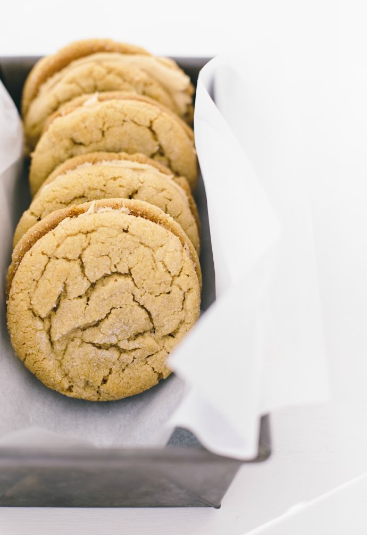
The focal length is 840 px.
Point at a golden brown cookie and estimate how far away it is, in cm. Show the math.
Position in the image: (102, 297)
Opposite edges: (51, 387), (155, 207)
Span in pixels = √((155 - 51)² + (387 - 207)²) = 208 px
Actual span ≈ 8.3 cm
Distance = focal length · actual span / span in pixels = 840 · 8.3 / 208 = 33.5 cm
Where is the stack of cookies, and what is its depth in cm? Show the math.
Position in the image: (105, 221)
Opposite edges: (97, 398), (113, 42)
Span in pixels = √((113 - 97)² + (398 - 42)²) = 356 px
Actual span ≈ 14.4 cm
Distance = focal length · actual span / span in pixels = 840 · 14.4 / 356 = 34.0 cm
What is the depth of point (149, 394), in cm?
34.6
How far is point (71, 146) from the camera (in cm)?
37.4
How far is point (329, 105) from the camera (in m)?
0.478
